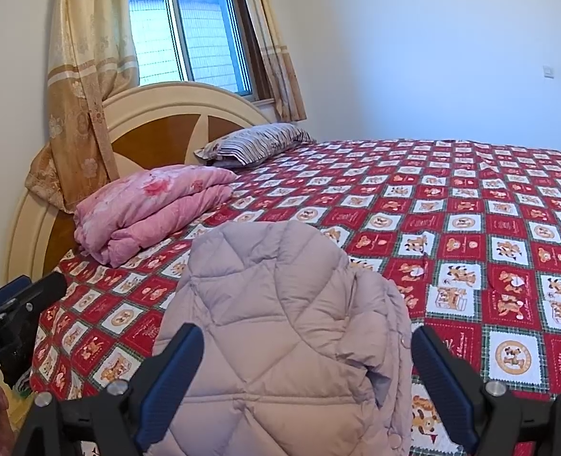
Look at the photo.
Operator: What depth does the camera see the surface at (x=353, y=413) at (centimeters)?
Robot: about 17.8 cm
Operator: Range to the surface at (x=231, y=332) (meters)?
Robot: about 0.263 m
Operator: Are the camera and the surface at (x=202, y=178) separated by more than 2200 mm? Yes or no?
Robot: no
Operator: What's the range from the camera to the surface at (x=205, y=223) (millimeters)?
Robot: about 852 mm
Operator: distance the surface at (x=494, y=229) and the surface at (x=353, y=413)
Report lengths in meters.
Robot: about 0.515 m
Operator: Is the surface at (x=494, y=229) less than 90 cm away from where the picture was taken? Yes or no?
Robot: yes
